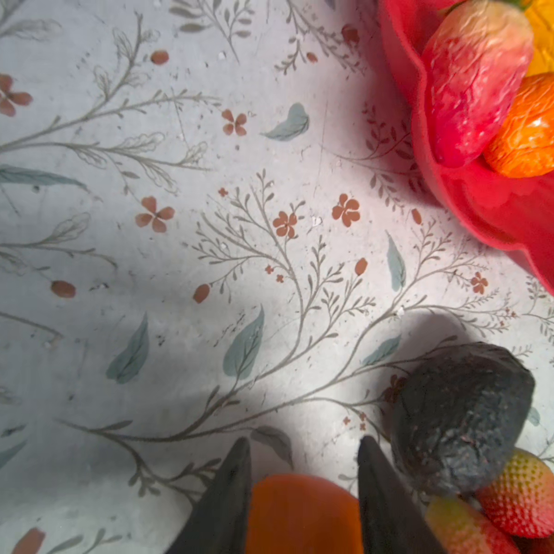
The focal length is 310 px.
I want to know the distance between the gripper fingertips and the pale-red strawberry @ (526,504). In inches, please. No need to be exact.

~5 in

